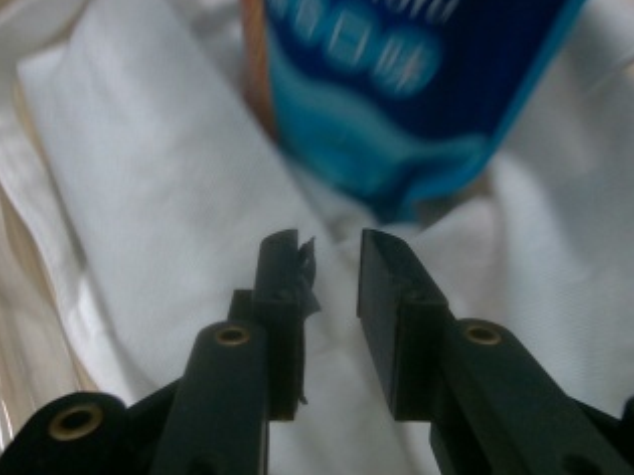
What is the depth value of pixel (323, 371)? [cm] No need to be exact. Tell me briefly.
It's about 12 cm away.
Report the depth value at pixel (314, 266). [cm] No need to be exact. Tell me briefly.
That's 12 cm.
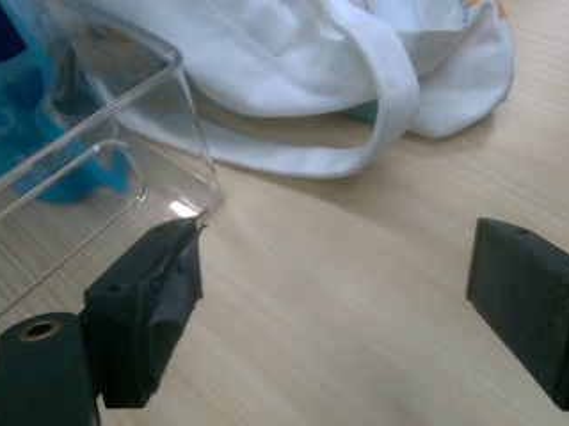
What is the depth value of pixel (290, 220)? [cm] No need to be exact. Tell me briefly.
It's about 19 cm away.
Report the depth value at pixel (27, 231). [cm] No need to be exact. Tell me briefly.
That's 20 cm.
